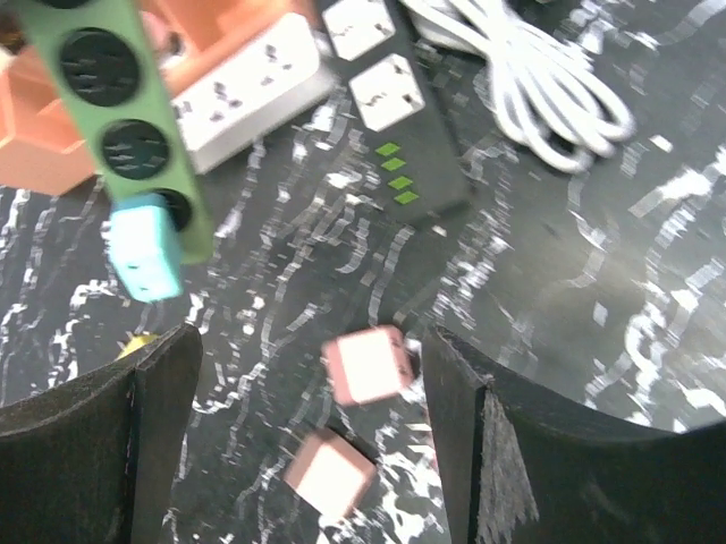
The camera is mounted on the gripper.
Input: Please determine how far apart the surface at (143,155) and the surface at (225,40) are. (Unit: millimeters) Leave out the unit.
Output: 149
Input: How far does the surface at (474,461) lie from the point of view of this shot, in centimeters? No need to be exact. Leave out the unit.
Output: 10
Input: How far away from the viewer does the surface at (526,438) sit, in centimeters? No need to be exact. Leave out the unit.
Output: 7
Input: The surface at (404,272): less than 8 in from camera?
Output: no
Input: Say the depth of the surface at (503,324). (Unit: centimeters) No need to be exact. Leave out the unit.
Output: 29
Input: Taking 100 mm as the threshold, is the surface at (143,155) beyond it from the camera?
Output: yes
